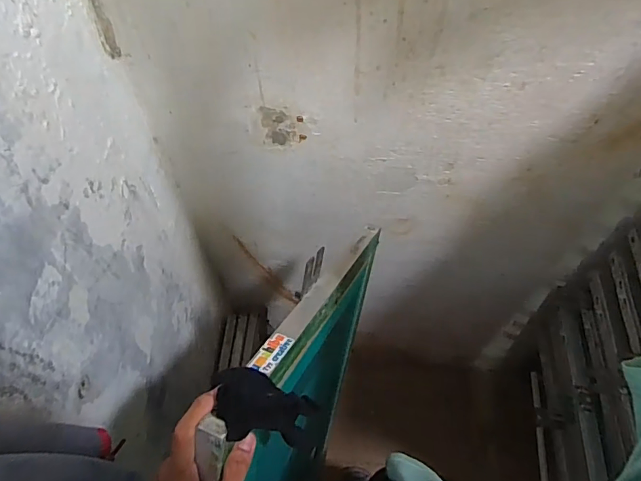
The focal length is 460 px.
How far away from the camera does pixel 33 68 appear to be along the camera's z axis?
48.5 centimetres

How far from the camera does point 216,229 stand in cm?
103.8

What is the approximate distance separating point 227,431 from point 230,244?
756mm

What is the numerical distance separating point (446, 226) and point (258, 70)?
53.1cm

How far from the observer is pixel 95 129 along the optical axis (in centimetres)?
61.1

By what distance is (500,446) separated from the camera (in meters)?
1.651

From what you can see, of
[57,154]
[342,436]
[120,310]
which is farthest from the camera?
[342,436]

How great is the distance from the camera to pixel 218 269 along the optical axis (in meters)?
1.204

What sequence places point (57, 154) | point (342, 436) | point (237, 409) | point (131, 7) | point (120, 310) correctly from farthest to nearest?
point (342, 436), point (120, 310), point (131, 7), point (57, 154), point (237, 409)

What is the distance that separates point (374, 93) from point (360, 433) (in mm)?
1408

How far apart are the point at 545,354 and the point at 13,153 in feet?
3.943

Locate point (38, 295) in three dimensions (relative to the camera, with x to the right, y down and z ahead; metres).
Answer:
(-0.313, 0.060, 0.507)

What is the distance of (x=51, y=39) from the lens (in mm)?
513

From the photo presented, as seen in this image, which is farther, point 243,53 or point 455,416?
point 455,416

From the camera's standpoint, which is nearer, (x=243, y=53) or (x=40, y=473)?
(x=40, y=473)

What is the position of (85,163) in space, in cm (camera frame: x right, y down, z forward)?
(-30.3, -9.9, 59.0)

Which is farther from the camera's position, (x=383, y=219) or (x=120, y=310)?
(x=383, y=219)

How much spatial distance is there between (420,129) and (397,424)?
1.331m

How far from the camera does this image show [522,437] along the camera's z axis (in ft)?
5.300

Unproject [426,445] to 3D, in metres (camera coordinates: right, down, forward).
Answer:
(0.397, 0.767, 1.713)

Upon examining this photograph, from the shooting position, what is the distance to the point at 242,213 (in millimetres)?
995

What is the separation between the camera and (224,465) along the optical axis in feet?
1.217

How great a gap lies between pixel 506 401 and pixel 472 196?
3.562ft
